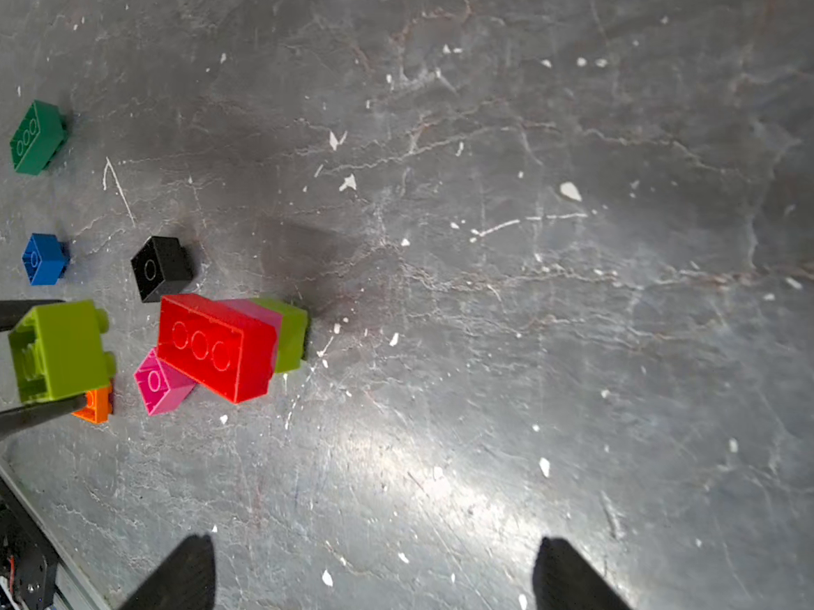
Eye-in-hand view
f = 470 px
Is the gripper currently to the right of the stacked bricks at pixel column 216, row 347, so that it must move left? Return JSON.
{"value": true}
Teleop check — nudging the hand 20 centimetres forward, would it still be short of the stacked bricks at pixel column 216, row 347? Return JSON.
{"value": false}
